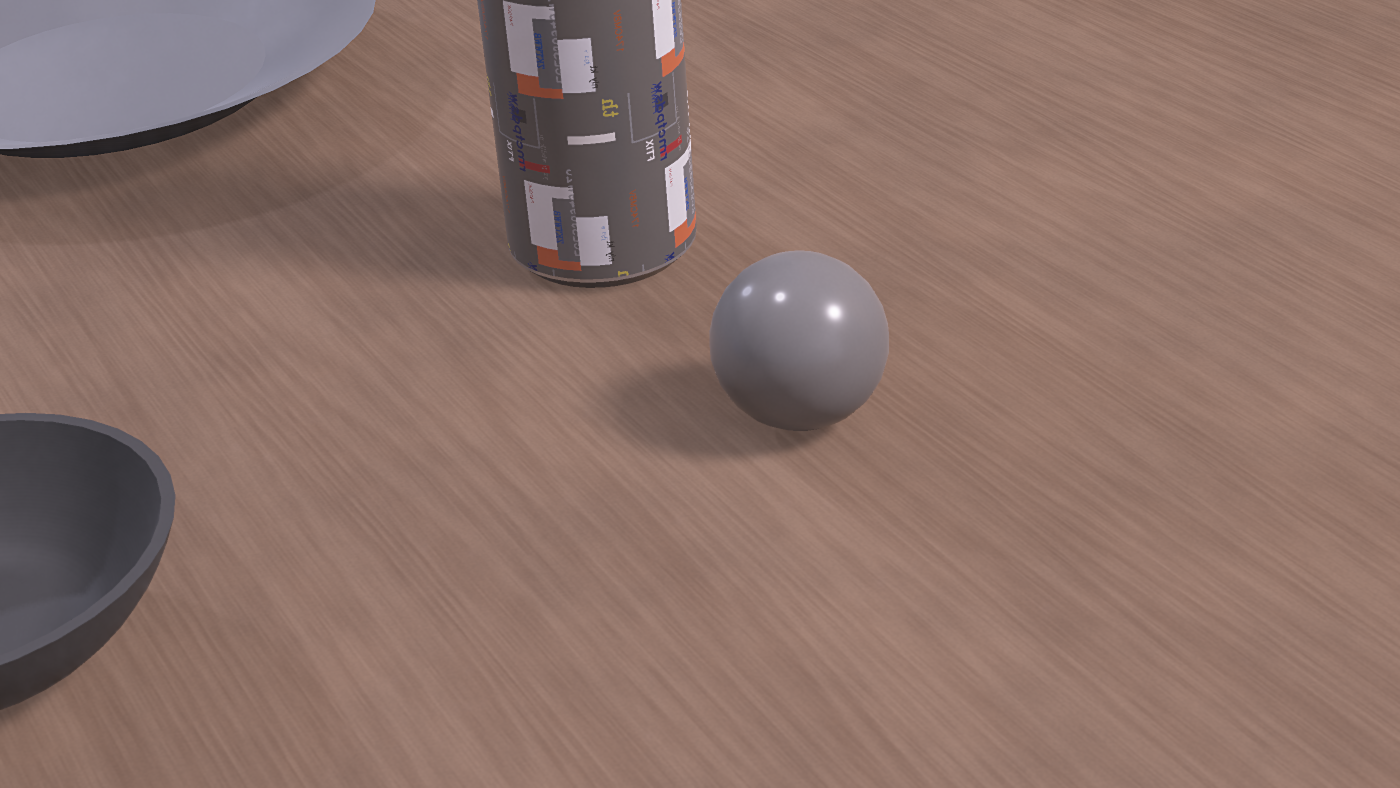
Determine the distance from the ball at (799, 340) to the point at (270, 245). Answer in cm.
19.5

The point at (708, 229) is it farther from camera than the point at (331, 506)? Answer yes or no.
Yes.

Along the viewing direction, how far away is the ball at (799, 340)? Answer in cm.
46.1

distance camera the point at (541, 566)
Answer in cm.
44.9

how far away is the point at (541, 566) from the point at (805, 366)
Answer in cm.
7.5

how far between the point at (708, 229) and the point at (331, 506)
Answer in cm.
15.5

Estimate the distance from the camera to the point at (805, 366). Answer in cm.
46.2

